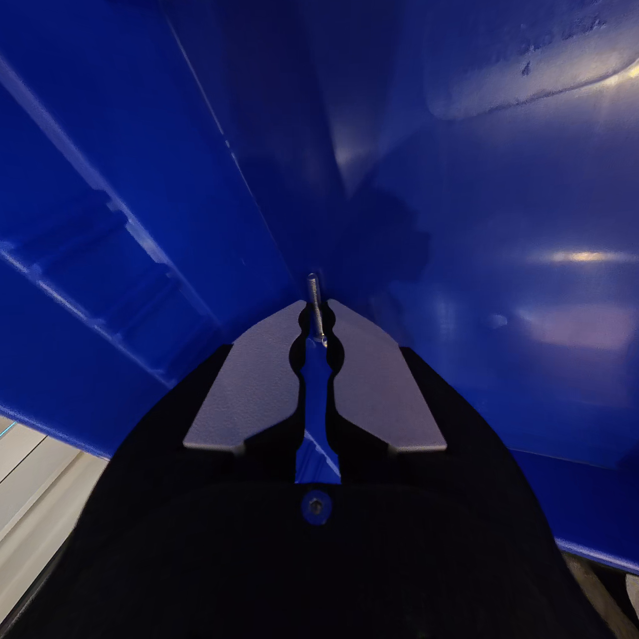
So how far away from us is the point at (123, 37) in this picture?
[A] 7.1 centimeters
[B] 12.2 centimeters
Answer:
[A] 7.1 centimeters
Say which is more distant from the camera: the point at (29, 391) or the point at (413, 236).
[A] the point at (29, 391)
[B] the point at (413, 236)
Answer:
[B] the point at (413, 236)
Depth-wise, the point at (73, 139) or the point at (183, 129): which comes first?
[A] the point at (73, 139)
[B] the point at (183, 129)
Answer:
[A] the point at (73, 139)
